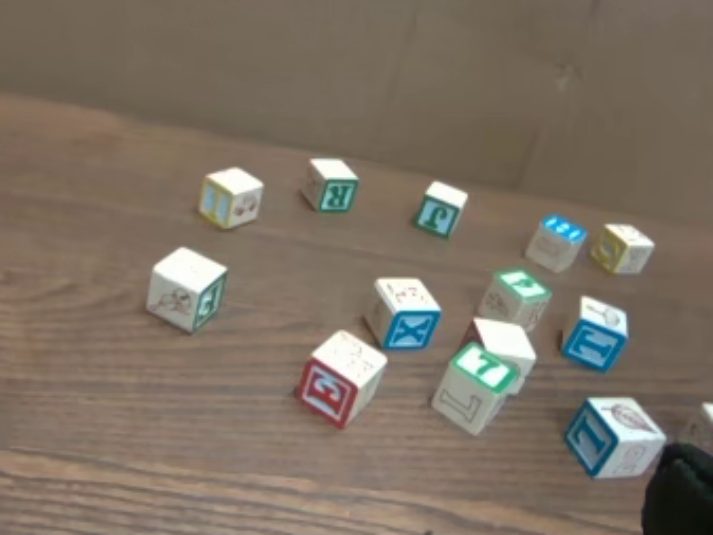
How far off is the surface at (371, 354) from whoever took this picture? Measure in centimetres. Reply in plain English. Estimated at 35 centimetres.
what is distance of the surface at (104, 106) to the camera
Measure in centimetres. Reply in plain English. About 59 centimetres.
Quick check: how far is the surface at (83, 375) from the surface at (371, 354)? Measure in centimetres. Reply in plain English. They're about 14 centimetres apart.
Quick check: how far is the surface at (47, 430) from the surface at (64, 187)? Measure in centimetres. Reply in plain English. About 22 centimetres, straight-line.
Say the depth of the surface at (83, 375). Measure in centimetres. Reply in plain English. 32 centimetres from the camera.
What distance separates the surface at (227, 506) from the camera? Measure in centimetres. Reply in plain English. Maybe 29 centimetres.
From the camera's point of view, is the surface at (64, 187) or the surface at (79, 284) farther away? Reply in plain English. The surface at (64, 187) is the farther one.
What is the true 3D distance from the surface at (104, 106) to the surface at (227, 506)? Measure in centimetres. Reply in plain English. That's roughly 42 centimetres.
